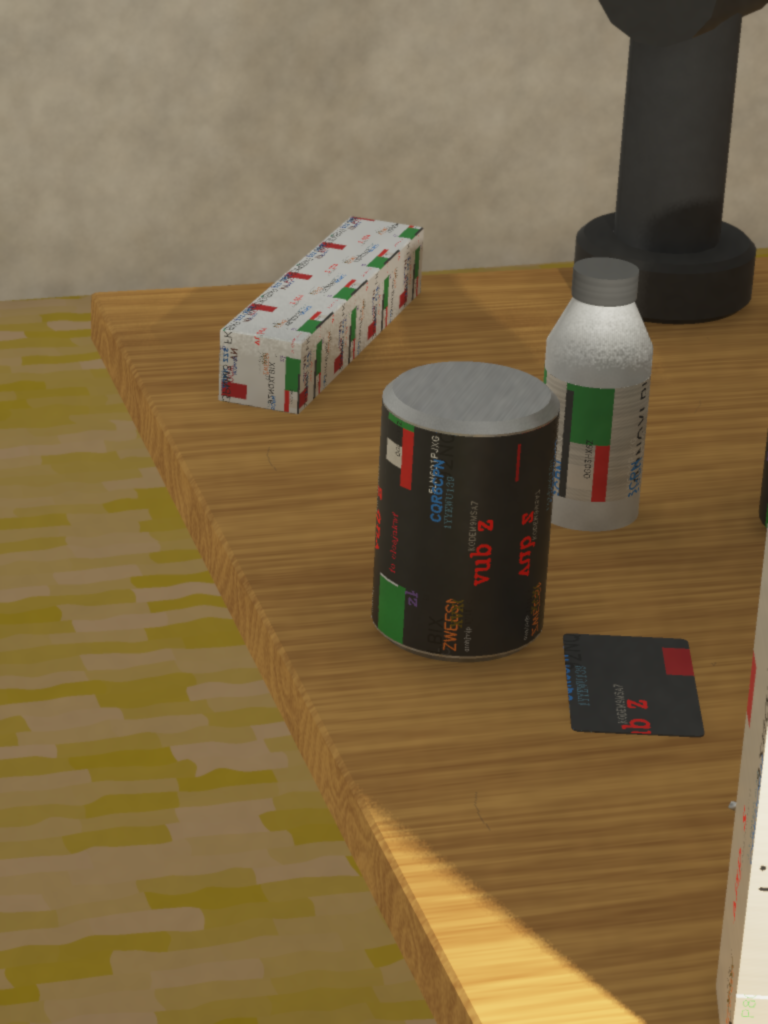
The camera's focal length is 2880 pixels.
the spot at x=47, y=70 camera depth: 3.85 metres
the can at x=464, y=510 camera distance: 1.18 metres
deeper of the card at x=631, y=685 and the box at x=320, y=315: the box
measured depth of the spot at x=595, y=452: 1.32 metres
